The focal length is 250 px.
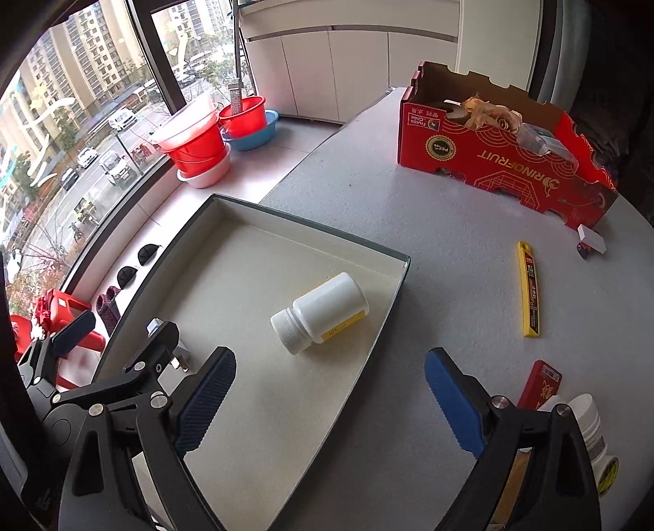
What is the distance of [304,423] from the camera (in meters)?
0.157

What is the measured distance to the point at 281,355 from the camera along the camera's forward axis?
0.182 meters

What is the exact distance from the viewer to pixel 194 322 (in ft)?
0.661

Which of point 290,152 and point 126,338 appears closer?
point 126,338

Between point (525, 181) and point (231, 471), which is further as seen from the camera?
point (525, 181)

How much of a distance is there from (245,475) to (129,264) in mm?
1312

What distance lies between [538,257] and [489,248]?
6.7 cm

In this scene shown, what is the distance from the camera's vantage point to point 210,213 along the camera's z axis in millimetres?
237

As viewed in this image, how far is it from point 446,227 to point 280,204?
0.176 meters

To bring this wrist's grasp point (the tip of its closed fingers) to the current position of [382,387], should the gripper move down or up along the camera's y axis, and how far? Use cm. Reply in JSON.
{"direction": "down", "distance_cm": 4.1}

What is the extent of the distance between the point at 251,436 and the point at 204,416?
9.9 cm

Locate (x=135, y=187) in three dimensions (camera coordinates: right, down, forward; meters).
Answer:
(-1.066, -0.506, 1.010)

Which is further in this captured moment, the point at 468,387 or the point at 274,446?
the point at 274,446

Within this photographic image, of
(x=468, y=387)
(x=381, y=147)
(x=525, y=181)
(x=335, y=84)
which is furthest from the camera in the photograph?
(x=335, y=84)

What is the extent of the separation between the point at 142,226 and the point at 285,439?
1461 mm

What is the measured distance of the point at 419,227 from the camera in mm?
230

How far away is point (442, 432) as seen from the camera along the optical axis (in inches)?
5.72

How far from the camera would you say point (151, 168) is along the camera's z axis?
1.064m

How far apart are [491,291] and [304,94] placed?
1.409 meters

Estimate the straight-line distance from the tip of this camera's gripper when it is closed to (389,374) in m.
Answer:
0.069

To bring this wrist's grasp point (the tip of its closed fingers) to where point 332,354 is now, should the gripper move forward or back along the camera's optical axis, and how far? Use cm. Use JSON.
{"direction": "forward", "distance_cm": 5.0}

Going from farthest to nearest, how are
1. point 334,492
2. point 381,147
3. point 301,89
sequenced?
point 301,89 → point 381,147 → point 334,492

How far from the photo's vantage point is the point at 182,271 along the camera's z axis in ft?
0.750

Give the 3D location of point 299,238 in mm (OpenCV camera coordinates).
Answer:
(-27, -37, 223)

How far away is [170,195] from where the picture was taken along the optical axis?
1193 millimetres

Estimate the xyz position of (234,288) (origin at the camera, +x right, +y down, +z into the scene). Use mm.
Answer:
(-85, 8, 214)

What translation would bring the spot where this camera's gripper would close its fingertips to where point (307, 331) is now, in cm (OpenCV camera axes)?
(-1.5, -0.4, 2.9)
